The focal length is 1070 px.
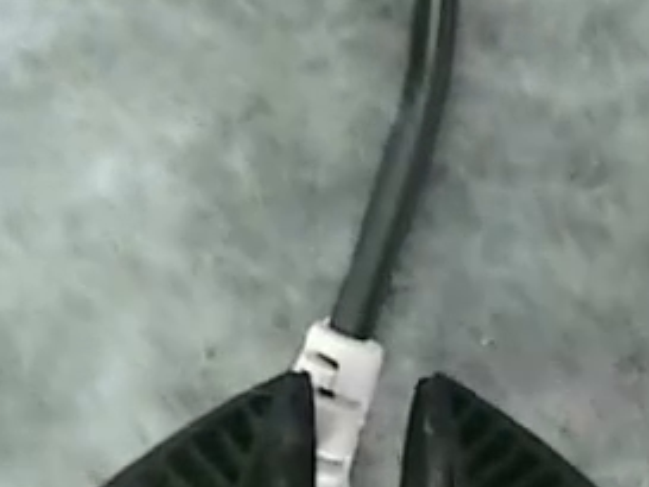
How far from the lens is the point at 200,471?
0.108 meters

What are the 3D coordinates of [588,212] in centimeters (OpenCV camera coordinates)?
(3.0, -0.4, 12.0)

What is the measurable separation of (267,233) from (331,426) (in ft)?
0.078

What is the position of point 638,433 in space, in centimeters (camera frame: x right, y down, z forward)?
(3.7, 2.3, 12.6)

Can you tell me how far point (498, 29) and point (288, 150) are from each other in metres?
0.027

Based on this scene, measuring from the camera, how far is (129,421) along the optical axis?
0.136m

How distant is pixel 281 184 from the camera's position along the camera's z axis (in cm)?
12.4

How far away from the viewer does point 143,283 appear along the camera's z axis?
0.428 ft

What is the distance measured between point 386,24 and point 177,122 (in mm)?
27

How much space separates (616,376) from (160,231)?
0.057 meters

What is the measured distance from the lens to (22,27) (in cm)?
12.4

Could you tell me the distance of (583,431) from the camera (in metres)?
0.127

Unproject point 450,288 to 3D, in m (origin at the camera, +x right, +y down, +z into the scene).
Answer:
(0.015, 0.005, 0.125)

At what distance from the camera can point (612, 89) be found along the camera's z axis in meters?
0.115

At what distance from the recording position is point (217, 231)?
0.127 metres

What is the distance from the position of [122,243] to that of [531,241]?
0.048 meters

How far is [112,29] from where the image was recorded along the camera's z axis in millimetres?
123
